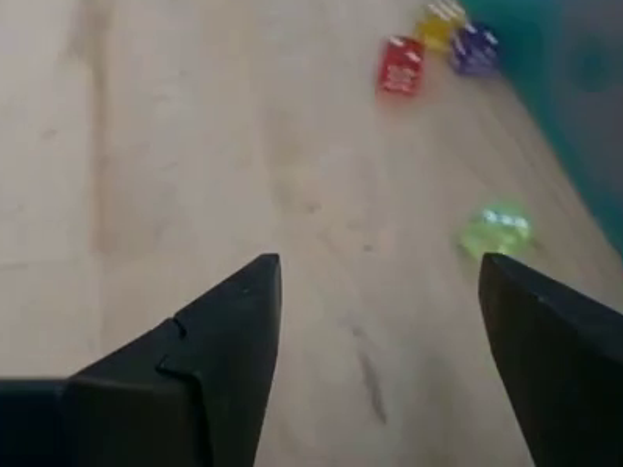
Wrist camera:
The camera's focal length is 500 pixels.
Can you tell me whether the red die @ x=398, y=77 is more than 140 millimetres from the gripper's fingertips in a straight line? Answer yes or no.
Answer: no
Camera directions only: what left/right, up/down and forward/back move takes the red die @ x=398, y=77 to the small translucent yellow die @ x=444, y=19? No need to be exact.
Answer: right 19 millimetres, then up 25 millimetres, then forward 16 millimetres
